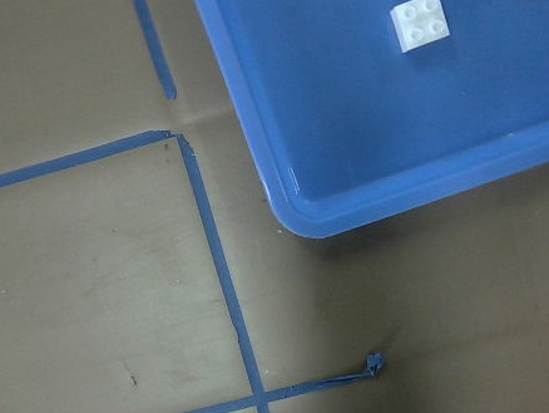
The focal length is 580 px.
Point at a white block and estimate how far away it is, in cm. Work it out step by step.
Pixel: (419, 19)
Edge pixels: (396, 30), (442, 13)
Apparent size = √((442 − 396)² + (30 − 13)²) = 49 px
Actual size ≈ 3.5 cm
Distance = focal length × actual size / apparent size = 580 × 3.5 / 49 = 41.4 cm
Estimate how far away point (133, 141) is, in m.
0.464
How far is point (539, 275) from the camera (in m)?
0.474
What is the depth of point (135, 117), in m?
0.461
